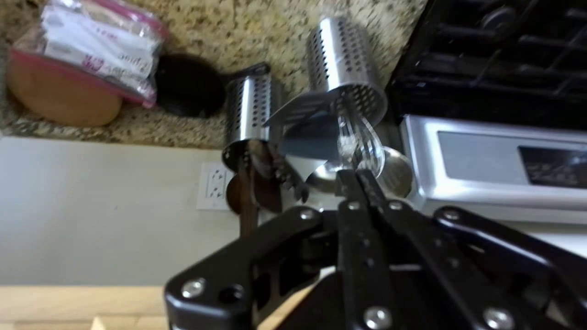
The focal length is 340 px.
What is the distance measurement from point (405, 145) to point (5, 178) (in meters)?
0.737

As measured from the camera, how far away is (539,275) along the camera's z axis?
0.098 meters

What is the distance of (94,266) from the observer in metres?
0.562

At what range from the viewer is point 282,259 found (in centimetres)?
11.3

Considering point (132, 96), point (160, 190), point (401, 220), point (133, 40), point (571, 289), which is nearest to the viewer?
point (571, 289)

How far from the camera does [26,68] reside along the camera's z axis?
55.1 cm

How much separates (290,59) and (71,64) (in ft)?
1.224

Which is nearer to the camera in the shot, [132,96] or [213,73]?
[132,96]

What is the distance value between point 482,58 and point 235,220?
0.580m

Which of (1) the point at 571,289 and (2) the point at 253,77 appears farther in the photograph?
(2) the point at 253,77

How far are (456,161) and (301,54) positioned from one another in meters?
0.351

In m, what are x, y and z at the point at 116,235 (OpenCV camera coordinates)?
(-0.316, 0.123, 0.592)

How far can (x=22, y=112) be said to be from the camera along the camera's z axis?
2.160 ft

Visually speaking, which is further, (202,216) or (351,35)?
(202,216)

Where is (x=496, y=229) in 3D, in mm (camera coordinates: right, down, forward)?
(67, 21, 113)

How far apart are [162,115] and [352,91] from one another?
427 mm

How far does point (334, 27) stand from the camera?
58.0 cm

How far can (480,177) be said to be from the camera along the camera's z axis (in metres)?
0.593

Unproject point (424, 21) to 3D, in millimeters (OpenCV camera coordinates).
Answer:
(229, -257, 598)

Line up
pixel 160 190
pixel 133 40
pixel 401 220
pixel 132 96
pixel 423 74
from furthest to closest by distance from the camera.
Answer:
pixel 423 74, pixel 160 190, pixel 132 96, pixel 133 40, pixel 401 220

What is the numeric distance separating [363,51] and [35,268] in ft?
2.095

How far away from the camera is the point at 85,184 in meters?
0.633

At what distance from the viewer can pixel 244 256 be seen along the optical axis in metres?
0.097
